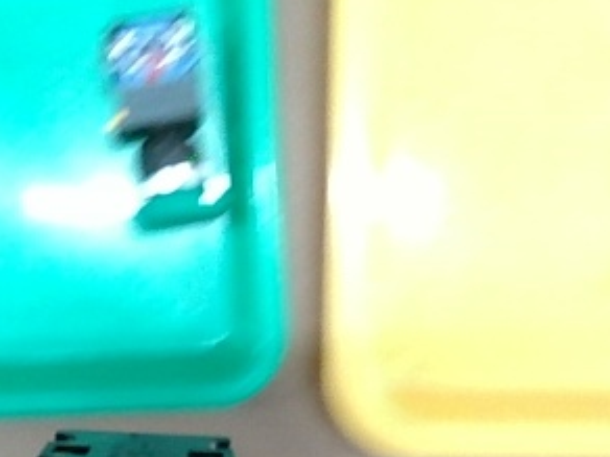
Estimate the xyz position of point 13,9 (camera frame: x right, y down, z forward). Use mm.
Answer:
(-120, -90, 329)

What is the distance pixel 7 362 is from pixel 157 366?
63mm

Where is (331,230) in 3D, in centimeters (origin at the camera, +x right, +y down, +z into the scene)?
(0.9, 0.1, 32.1)

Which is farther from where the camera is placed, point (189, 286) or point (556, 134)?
point (556, 134)

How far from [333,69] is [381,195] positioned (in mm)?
57

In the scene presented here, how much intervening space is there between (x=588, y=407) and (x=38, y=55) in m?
0.270

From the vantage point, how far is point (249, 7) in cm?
32.5

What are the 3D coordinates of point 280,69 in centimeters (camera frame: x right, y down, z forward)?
(-1.1, -6.5, 34.4)

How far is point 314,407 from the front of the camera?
34.0cm

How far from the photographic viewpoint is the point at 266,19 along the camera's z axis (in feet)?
1.066

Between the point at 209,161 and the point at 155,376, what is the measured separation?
8.8 centimetres

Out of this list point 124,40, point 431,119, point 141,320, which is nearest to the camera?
point 124,40

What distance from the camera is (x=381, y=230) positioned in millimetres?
347

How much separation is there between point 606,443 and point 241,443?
148mm

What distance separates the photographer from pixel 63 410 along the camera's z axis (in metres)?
0.302

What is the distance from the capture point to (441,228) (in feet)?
1.154

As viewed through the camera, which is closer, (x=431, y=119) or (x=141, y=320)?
(x=141, y=320)

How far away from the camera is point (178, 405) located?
1.013ft

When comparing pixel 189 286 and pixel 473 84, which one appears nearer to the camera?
pixel 189 286

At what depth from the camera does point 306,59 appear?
34.6cm

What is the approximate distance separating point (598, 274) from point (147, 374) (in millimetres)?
195

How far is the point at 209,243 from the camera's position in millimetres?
336

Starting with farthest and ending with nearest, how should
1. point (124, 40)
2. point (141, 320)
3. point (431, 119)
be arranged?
point (431, 119)
point (141, 320)
point (124, 40)
